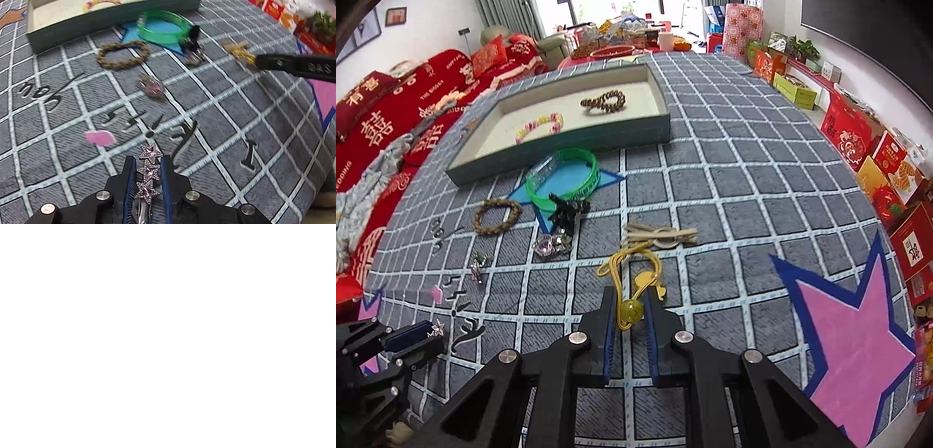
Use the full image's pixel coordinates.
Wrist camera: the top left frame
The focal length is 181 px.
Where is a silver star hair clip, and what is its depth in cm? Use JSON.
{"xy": [147, 179], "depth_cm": 11.9}
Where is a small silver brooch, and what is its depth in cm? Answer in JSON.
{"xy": [151, 87], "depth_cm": 16.7}
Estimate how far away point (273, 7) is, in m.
0.972
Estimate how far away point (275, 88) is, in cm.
19.4
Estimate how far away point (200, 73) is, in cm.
19.4
